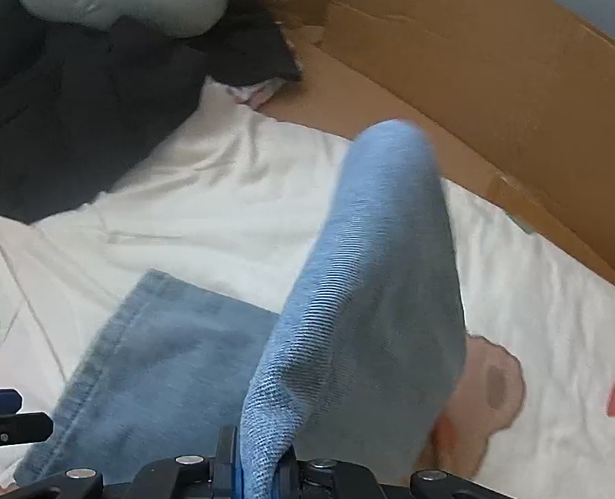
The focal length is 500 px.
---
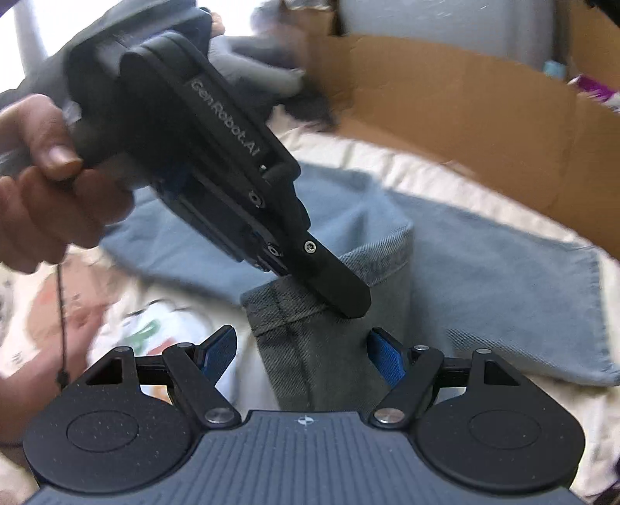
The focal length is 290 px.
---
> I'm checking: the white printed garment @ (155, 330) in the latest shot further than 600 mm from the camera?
No.
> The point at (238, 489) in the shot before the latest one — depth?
94 mm.
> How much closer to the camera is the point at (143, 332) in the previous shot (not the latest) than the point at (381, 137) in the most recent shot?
179 mm.
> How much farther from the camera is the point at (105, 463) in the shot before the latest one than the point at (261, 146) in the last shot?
242 mm.
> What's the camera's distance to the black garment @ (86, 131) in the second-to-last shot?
483 mm.
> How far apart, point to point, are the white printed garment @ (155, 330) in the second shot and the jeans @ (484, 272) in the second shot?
347 mm.
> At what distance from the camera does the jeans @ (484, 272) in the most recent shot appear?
265 mm.
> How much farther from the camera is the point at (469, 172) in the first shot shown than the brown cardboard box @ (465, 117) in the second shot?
197 mm.
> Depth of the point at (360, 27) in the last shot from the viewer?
491 mm.
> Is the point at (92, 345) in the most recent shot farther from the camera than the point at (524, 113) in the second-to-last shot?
No.
